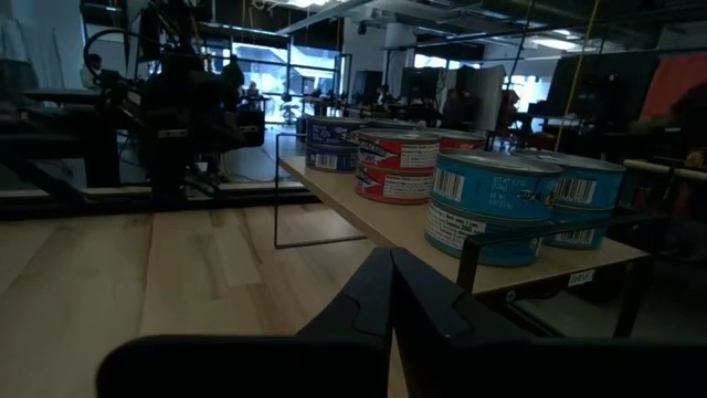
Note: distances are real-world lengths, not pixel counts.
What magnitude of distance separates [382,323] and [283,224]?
61.9cm

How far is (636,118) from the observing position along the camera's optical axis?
243.0 centimetres

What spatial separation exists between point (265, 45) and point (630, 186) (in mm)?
3862

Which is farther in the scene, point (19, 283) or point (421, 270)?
point (19, 283)

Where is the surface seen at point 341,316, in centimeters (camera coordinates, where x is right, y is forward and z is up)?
(-0.3, 6.4, -2.1)

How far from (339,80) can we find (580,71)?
261.9cm

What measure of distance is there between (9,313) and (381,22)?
470.4 centimetres

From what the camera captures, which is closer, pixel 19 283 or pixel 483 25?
pixel 19 283

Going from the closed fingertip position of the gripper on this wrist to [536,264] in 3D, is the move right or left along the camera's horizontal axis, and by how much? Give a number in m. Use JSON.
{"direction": "right", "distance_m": 0.110}

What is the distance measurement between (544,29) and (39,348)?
4950mm

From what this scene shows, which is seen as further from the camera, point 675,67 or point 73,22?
point 73,22

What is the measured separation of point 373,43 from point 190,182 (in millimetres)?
4240

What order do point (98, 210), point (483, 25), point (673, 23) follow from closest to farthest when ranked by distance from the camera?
point (98, 210)
point (673, 23)
point (483, 25)

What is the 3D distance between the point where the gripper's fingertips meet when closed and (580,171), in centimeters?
22.0

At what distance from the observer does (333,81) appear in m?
4.39

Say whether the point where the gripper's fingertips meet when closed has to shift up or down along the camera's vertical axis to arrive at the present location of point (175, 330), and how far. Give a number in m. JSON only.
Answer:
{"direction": "down", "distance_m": 0.111}

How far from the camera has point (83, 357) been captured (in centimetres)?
31.5

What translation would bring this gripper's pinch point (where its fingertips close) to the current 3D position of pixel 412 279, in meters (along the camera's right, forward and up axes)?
(0.002, -0.027, 0.001)

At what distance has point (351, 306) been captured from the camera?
0.07 m

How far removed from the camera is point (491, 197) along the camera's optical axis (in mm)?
218

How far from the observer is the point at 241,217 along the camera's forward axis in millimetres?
685

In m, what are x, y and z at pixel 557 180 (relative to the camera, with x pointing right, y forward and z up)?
(0.127, 0.226, 0.013)

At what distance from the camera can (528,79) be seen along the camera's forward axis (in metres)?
4.14

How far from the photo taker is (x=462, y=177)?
22.6 centimetres

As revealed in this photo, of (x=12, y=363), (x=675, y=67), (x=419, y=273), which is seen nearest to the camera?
(x=419, y=273)

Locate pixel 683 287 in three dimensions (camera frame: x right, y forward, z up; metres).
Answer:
(1.882, 2.046, -0.497)

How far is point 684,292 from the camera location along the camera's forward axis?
2002mm
